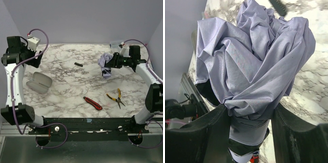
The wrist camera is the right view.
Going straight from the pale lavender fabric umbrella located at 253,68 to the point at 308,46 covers 48 millimetres.
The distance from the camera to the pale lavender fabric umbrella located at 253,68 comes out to 100 millimetres.
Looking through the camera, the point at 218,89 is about 114 millimetres away.
